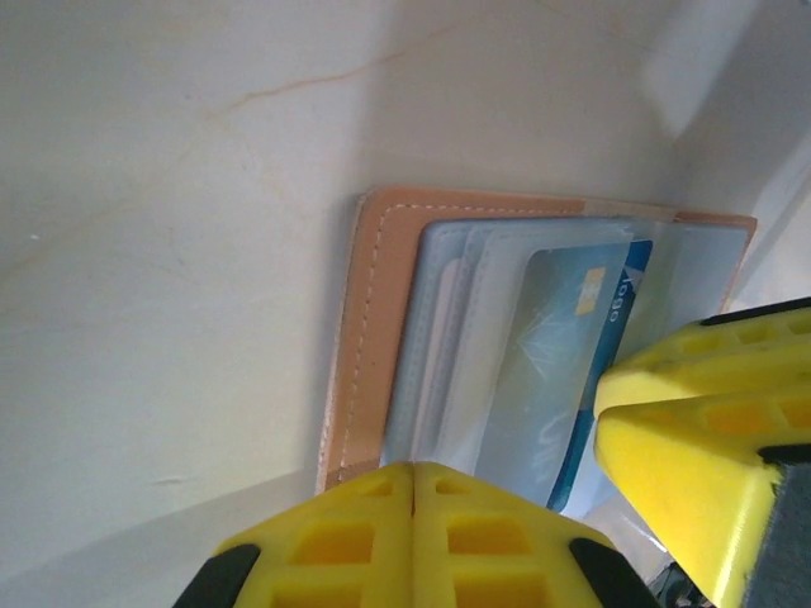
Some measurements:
Prompt: What translation, sideways and vertical only, points the jaws at the blue credit card seen at <640, 250>?
Response: 2.3 inches right / 1.1 inches up

Prompt: Along the gripper's pointing direction, how far is the fingertip plane from the blue credit card seen at <640, 250>?
Response: around 2.1 inches

